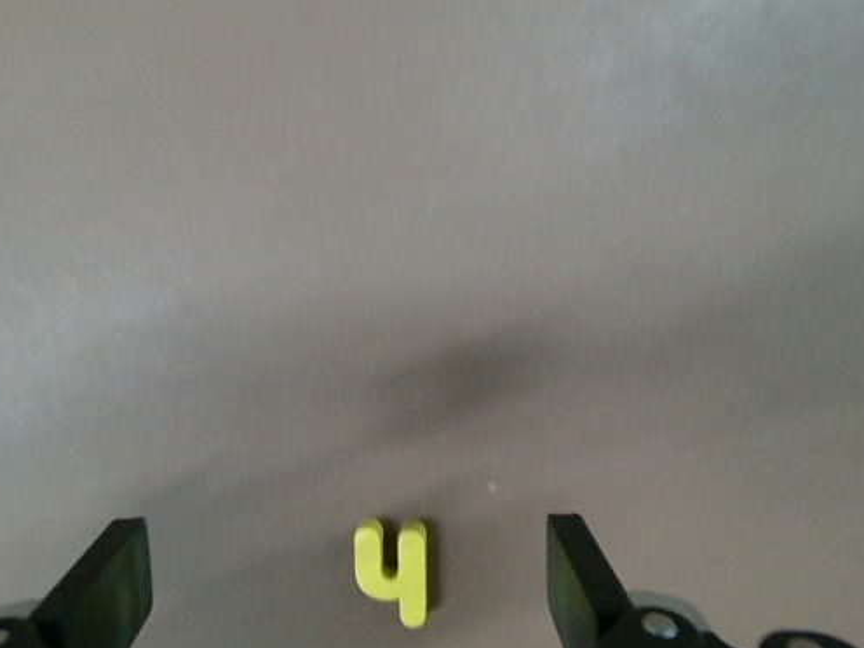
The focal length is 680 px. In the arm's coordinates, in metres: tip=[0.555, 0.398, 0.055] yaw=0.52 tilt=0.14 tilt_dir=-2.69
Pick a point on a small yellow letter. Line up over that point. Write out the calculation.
Small yellow letter: at (403, 582)
Going straight down, the gripper lands at: (386, 440)
Error right in the picture ≈ 0.006 m
Error up in the picture ≈ -0.045 m
Picture right, in the arm's axes = (cos(yaw), sin(yaw)) = (cos(0.52), sin(0.52)) = (0.868, 0.497)
Picture up, in the arm's axes = (-sin(yaw), cos(yaw)) = (-0.497, 0.868)
Move = error right · picture right + error up · picture up = 0.006 · (0.868, 0.497) + (-0.045) · (-0.497, 0.868) = (0.028, -0.036) m
New position = tip + move = (0.555, 0.398) + (0.028, -0.036) = (0.583, 0.362) m
Distance to move = √(0.028² + (-0.036)²) = 0.046 m
Lined up before moving (within 0.02 m)? 0.046 ≥ 0.02, so no
